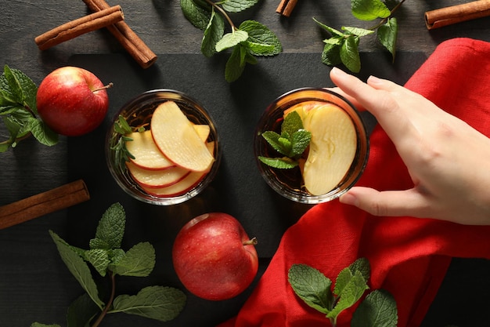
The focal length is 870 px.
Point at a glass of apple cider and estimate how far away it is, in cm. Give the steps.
Position in the image: (321, 150)
Edges: (308, 88), (315, 203)
Span in the image = √((315 - 308)² + (203 - 88)²) = 115 px
Actual span ≈ 8.8 cm
Depth = focal length × actual span / span in the image = 870 × 8.8 / 115 = 66.6 cm
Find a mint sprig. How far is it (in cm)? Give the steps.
Position in the image: (287, 143)
Edges: (275, 167), (300, 117)
Span in the image = √((300 - 275)² + (167 - 117)²) = 56 px
Actual span ≈ 4.2 cm
Depth = focal length × actual span / span in the image = 870 × 4.2 / 56 = 65.2 cm
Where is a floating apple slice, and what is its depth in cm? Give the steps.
Position in the image: (328, 148)
Edges: (322, 194), (333, 104)
Span in the image = √((333 - 322)² + (194 - 104)²) = 91 px
Actual span ≈ 6.8 cm
Depth = focal length × actual span / span in the image = 870 × 6.8 / 91 = 65.0 cm
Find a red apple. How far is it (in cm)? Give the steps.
Position in the image: (214, 256)
Edges: (192, 219), (237, 294)
Span in the image = √((237 - 192)² + (294 - 219)²) = 87 px
Actual span ≈ 6.7 cm
Depth = focal length × actual span / span in the image = 870 × 6.7 / 87 = 67.0 cm
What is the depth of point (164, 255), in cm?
69.5
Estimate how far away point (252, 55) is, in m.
0.698
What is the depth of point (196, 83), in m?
0.699
